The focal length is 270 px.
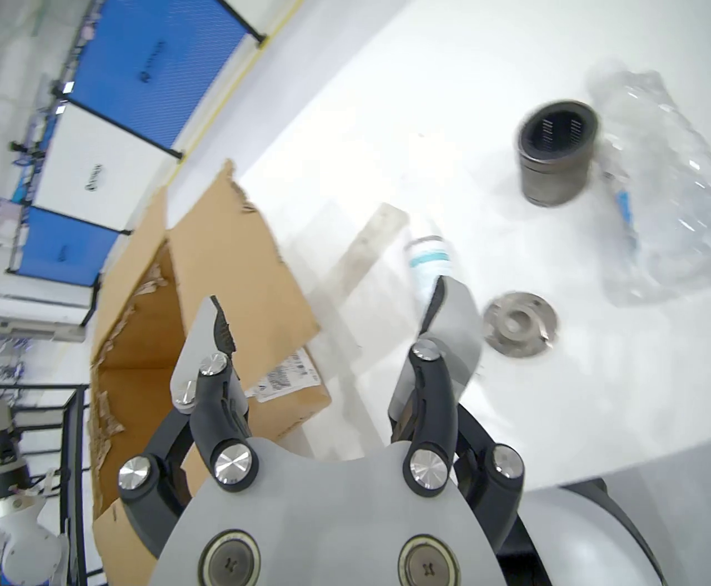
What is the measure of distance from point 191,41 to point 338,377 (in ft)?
9.632

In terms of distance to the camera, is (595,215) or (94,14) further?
(94,14)

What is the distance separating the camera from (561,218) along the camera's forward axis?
0.210 meters

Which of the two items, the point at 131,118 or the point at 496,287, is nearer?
the point at 496,287

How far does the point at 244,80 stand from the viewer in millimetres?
2206

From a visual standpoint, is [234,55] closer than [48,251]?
Yes

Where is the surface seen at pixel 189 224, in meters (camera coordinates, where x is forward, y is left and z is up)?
(0.293, 0.157, 0.069)

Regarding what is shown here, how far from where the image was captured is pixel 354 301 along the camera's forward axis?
1.098 ft

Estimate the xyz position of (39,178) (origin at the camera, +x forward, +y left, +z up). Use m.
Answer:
(2.562, 2.956, 1.126)

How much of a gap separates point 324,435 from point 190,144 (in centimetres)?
326.6

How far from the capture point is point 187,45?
2.043 metres

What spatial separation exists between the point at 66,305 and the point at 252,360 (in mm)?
4874

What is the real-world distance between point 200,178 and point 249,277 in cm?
263.1

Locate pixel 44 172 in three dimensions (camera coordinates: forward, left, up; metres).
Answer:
(2.537, 2.879, 1.175)

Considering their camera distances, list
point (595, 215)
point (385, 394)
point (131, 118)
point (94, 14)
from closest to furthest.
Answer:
point (595, 215) → point (385, 394) → point (94, 14) → point (131, 118)

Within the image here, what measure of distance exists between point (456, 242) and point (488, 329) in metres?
0.091

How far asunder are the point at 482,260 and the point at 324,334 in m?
0.210

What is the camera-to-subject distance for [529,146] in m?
0.178

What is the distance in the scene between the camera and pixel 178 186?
2702 mm

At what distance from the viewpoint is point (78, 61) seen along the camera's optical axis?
1.923 metres

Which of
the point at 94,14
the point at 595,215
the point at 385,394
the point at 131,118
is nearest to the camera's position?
the point at 595,215

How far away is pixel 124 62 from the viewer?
6.631 feet

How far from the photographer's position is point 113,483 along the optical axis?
0.344m
